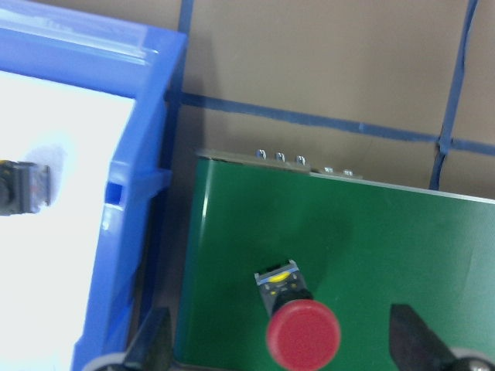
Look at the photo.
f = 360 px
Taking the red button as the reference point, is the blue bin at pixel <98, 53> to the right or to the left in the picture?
left
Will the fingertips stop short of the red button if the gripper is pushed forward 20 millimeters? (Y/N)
Y.
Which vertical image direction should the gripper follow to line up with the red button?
down
